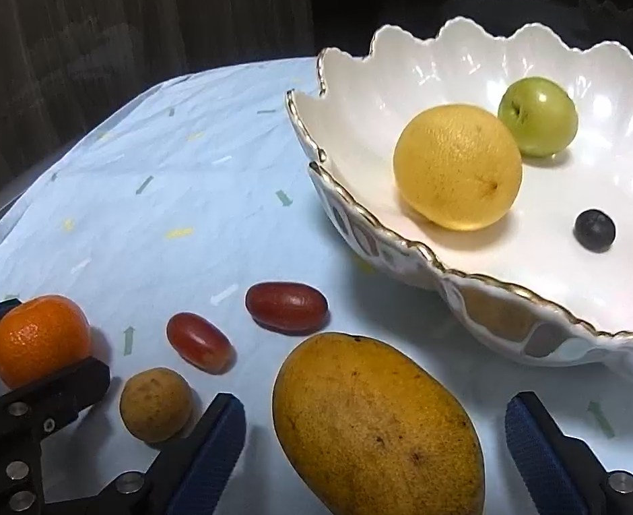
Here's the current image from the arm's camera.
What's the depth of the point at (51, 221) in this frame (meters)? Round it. 0.24 m
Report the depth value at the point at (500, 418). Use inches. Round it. 5 in
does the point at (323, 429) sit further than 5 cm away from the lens Yes
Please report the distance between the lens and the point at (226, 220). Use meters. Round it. 0.22 m
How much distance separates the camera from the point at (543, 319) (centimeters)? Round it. 8 cm
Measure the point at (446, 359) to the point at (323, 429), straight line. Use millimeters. 65 mm
